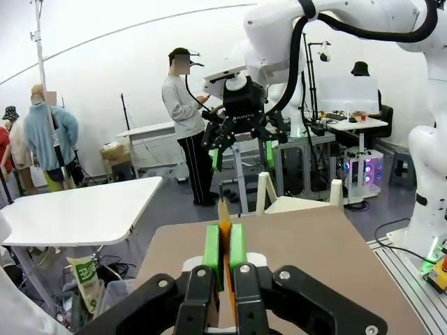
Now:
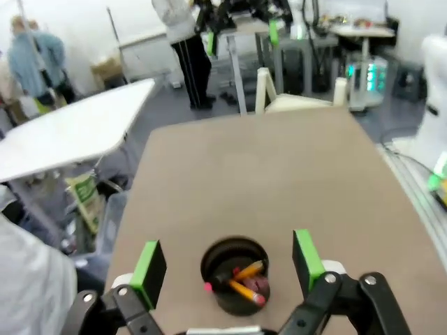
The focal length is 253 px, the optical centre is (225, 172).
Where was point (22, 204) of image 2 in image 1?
[21, 270]
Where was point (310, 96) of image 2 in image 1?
[308, 196]
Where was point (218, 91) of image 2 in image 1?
[221, 188]
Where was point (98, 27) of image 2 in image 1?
[111, 112]
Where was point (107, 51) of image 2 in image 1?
[118, 137]
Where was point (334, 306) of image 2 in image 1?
on the gripper
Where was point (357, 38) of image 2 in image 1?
[354, 131]
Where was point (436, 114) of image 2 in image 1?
[425, 204]
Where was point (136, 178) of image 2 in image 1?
[142, 271]
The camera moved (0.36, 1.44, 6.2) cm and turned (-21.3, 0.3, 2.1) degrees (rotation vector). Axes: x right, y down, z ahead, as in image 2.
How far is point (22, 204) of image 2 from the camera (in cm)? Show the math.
Same point in image 1: (21, 270)
Lens distortion: too large to triangulate
Depth by eye ≈ 128.7 cm
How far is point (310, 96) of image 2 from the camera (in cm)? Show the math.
Same point in image 1: (308, 196)
Lens distortion: too large to triangulate
Depth by eye ≈ 219.0 cm
